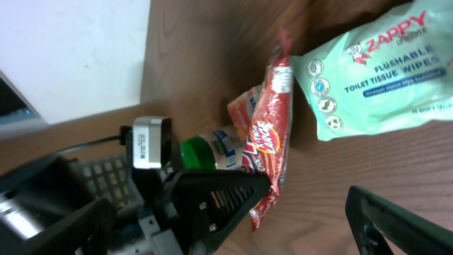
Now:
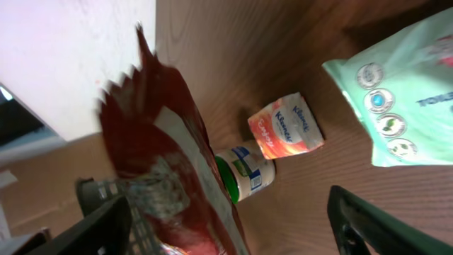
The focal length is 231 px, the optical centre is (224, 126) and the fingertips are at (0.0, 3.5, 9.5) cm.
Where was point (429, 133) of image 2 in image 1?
[350, 111]
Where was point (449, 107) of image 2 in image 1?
[362, 92]
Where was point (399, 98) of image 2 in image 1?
[333, 86]
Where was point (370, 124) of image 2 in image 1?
[314, 104]
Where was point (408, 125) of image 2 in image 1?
[337, 105]
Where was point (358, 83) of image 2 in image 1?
[307, 73]
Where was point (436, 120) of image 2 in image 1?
[354, 101]
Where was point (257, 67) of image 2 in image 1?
[236, 63]
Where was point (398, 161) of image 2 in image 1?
[332, 133]
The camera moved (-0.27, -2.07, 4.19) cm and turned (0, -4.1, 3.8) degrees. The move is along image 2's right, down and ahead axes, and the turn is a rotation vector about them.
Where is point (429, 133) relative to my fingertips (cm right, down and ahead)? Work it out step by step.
In image 1: (350, 111)
Lens distortion: small
Corrected for the turn = (350, 111) rotated by (0, 4.1, -3.8) degrees = (371, 101)
Parallax in x = 371 - 429 = -58 px
Pixels from centre = 371 - 224 = 147 px
Depth = (focal length * move right - pixels from centre * move ahead) / parallax = (231 * (-0.27) - 147 * 4.19) / (-58) = (-62.37 - 615.93) / (-58) = -678.3 / (-58) = 11.7 cm
Right of the camera = (x - centre x) * depth / focal length = (429 - 224) * 11.7 / 231 = 10.4 cm
Down from the camera = (y - centre y) * depth / focal length = (133 - 126) * 11.7 / 231 = 0.4 cm
Offset = (right, down, depth) - fingertips = (10.4, 0.4, 11.7) - (0.0, 3.5, 9.5) = (10.4, -3.1, 2.2) cm
Between the fingers? no
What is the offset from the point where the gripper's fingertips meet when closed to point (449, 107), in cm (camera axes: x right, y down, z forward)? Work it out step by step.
In image 1: (362, 92)
Lens distortion: small
Corrected for the turn = (362, 92) rotated by (0, 4.1, -3.8) degrees = (383, 80)
Parallax in x = 383 - 449 = -66 px
Pixels from centre = 383 - 224 = 159 px
Depth = (focal length * move right - pixels from centre * move ahead) / parallax = (231 * (-0.27) - 159 * 4.19) / (-66) = (-62.37 - 666.21) / (-66) = -728.58 / (-66) = 11.0 cm
Right of the camera = (x - centre x) * depth / focal length = (449 - 224) * 11.0 / 231 = 10.7 cm
Down from the camera = (y - centre y) * depth / focal length = (107 - 126) * 11.0 / 231 = -0.9 cm
Offset = (right, down, depth) - fingertips = (10.7, -0.9, 11.0) - (0.0, 3.5, 9.5) = (10.7, -4.4, 1.5) cm
Between the fingers? no
